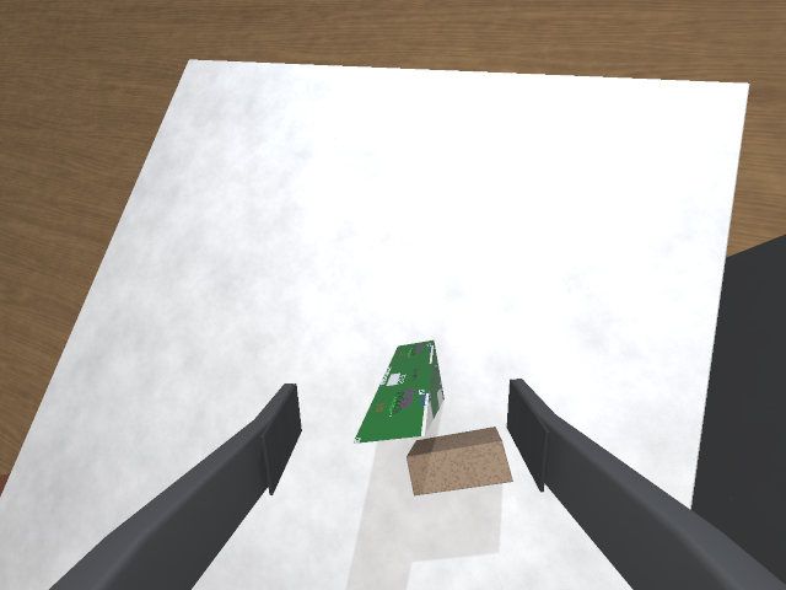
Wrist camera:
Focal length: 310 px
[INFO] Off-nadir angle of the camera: 17 degrees
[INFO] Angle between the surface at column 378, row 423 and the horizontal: 70 degrees
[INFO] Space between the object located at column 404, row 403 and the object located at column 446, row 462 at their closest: 3.4 centimeters
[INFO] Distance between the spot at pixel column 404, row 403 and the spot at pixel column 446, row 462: 9.1 centimeters
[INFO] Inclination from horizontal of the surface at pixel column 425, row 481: 0 degrees
